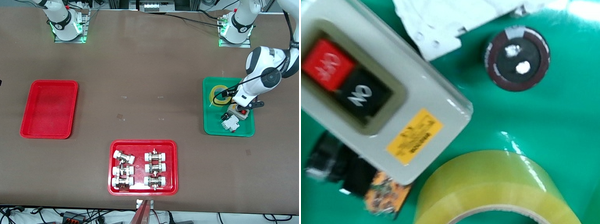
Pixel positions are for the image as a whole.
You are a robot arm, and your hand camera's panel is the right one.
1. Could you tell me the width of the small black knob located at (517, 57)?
1.2 in.
